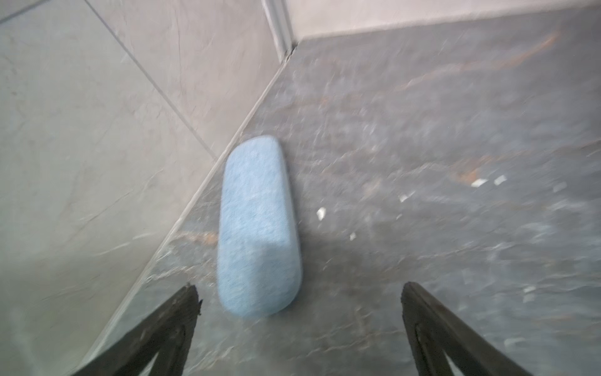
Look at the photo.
The fingertips would come level with the light blue fabric case at x=259, y=273 after a forward move of 4.2 centimetres.
Measured sideways from the fingers, the position of the light blue fabric case at x=259, y=273 is 2.8 centimetres left.
